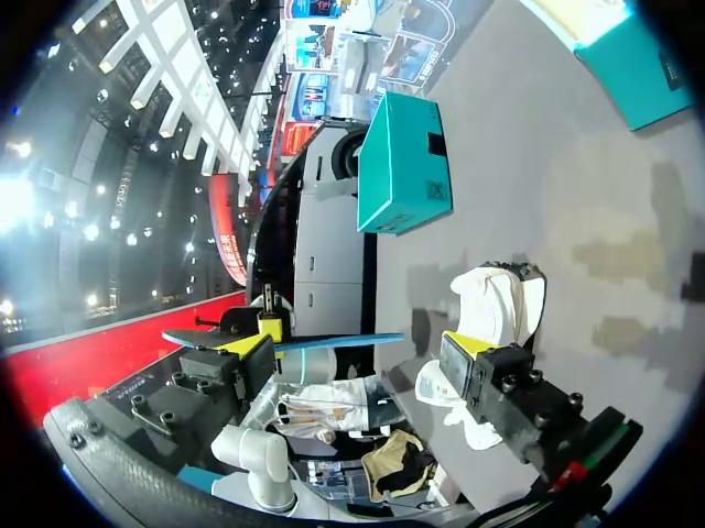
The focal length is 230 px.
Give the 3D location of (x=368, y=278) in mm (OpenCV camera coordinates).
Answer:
(128, 304, 2800)

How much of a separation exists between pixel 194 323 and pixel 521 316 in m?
7.259

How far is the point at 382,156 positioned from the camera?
0.804 m

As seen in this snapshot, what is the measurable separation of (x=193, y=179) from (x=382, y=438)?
22.829ft

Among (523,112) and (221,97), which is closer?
(523,112)

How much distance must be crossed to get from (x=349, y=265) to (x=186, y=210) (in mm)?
5142

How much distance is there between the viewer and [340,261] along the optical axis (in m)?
2.728

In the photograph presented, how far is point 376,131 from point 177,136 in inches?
253.03

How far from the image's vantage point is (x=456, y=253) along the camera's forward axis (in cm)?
45.1

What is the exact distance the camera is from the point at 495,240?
334 millimetres

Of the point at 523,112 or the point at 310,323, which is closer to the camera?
the point at 523,112

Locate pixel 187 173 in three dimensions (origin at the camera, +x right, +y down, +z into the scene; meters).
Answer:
(-4.569, -2.163, 4.804)

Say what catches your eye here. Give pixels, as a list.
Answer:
- insole [332,342]

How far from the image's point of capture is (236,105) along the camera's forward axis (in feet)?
18.021

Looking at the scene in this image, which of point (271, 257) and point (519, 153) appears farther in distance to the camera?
point (271, 257)

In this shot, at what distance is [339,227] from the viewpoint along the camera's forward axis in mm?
2752

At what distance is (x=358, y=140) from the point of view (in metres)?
2.831

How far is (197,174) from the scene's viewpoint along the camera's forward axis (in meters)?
5.155
